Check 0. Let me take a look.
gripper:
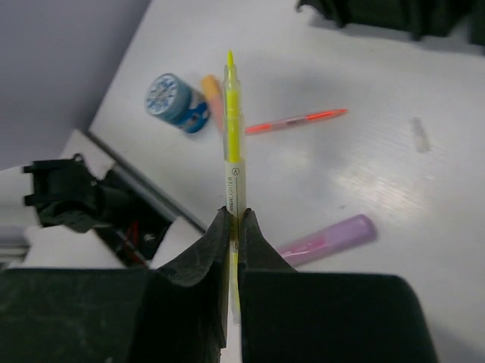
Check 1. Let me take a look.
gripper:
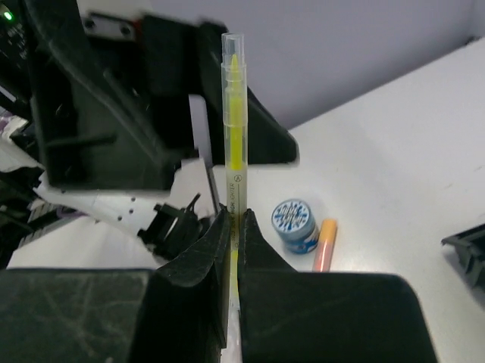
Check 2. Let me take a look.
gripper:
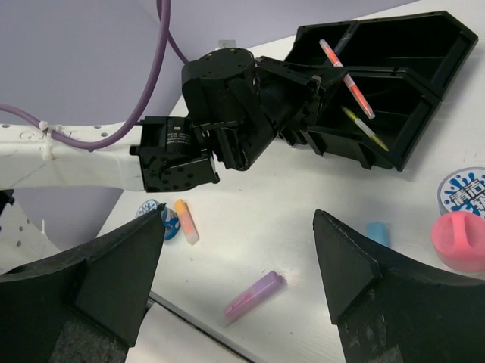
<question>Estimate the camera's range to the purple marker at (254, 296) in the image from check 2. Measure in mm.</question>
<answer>about 426 mm</answer>
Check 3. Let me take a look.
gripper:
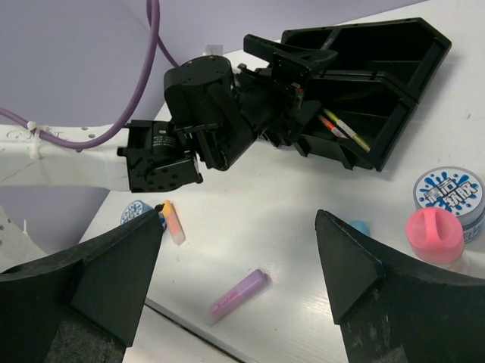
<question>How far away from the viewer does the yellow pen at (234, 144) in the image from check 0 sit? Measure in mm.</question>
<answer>about 125 mm</answer>
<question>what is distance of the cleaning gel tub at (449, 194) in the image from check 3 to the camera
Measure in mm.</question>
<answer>about 303 mm</answer>
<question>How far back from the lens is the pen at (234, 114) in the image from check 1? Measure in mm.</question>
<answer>about 114 mm</answer>
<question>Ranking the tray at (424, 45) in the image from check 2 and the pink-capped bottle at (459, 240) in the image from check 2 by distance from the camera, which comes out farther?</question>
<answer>the tray</answer>
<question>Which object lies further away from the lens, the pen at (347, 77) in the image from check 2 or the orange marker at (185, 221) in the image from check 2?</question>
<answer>the orange marker</answer>
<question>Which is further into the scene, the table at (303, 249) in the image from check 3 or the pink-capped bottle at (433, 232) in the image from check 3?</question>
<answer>the table</answer>
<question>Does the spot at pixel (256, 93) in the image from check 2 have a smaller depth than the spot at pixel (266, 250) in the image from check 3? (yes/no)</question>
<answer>yes</answer>
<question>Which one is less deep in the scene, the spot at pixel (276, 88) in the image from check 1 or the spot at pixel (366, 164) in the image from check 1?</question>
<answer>the spot at pixel (366, 164) in the image from check 1</answer>
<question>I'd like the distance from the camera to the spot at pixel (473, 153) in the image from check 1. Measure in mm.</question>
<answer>about 484 mm</answer>
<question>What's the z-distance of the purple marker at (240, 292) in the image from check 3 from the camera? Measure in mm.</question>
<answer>about 434 mm</answer>
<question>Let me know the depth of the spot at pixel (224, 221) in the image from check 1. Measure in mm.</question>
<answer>about 125 mm</answer>
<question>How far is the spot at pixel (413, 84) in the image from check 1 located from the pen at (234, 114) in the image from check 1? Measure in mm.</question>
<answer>about 668 mm</answer>
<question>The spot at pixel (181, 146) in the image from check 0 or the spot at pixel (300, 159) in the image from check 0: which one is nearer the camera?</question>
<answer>the spot at pixel (300, 159) in the image from check 0</answer>
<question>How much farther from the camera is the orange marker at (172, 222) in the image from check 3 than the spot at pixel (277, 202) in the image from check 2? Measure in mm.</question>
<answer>93 mm</answer>
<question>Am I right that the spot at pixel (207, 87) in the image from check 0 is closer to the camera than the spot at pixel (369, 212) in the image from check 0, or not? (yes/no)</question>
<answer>no</answer>
